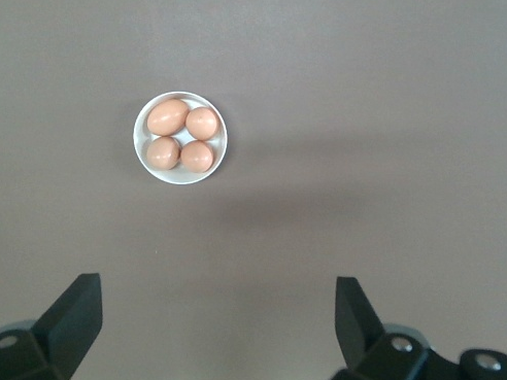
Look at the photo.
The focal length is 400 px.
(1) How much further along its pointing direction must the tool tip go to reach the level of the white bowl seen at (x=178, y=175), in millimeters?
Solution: The white bowl seen at (x=178, y=175) is 355 millimeters ahead.
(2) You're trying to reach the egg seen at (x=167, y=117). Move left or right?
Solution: Left, no doubt.
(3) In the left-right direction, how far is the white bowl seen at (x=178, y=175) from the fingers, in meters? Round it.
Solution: Just about 0.08 meters to the left.
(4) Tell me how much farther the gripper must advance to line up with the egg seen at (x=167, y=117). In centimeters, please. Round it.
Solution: 35 centimeters or so.
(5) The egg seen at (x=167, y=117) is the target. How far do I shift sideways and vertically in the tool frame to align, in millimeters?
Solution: To line the gripper up with the egg seen at (x=167, y=117) in its own frame, it should move 89 millimeters to the left and 48 millimeters up.
